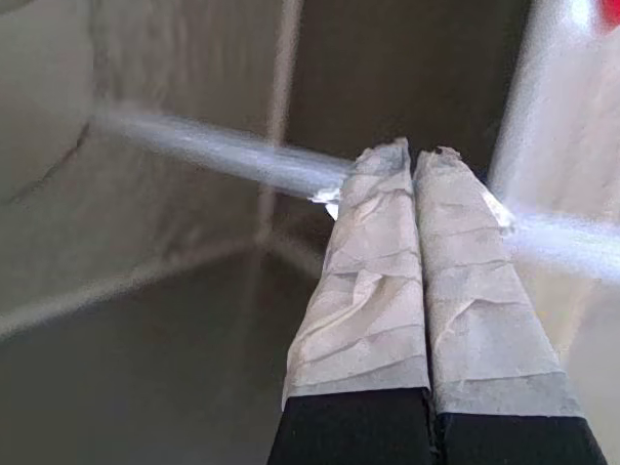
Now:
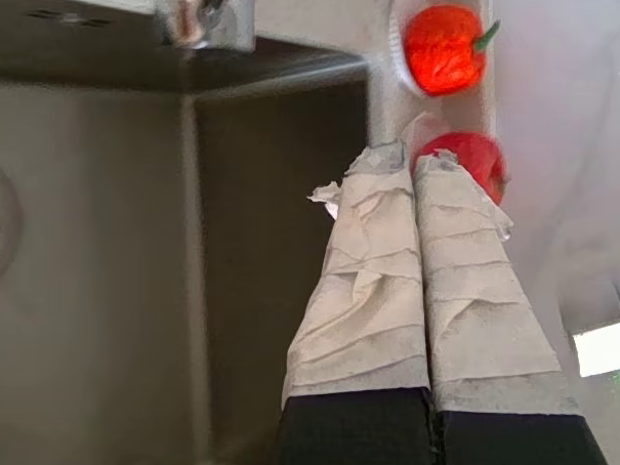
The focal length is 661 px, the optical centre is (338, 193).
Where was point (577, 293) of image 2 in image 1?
out of view
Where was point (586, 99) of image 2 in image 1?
out of view
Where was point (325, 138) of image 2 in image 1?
out of view
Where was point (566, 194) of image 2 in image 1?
out of view
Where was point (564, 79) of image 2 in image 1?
out of view
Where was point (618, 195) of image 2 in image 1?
out of view
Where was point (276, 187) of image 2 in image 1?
out of view
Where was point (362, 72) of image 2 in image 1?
out of view
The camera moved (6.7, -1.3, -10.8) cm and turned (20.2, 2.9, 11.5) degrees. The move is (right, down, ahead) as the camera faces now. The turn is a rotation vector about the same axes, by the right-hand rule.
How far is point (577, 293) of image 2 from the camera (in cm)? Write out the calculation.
In image 1: out of view, so can't triangulate
Estimated depth ≈ 58.5 cm
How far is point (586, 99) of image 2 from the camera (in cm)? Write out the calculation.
In image 1: out of view, so can't triangulate
Estimated depth ≈ 56.9 cm
